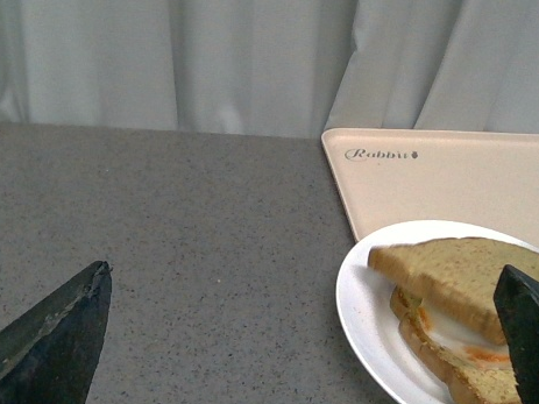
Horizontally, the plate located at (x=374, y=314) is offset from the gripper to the right.
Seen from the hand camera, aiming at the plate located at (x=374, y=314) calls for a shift down.
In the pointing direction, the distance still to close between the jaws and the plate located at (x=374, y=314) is 19.1 centimeters.
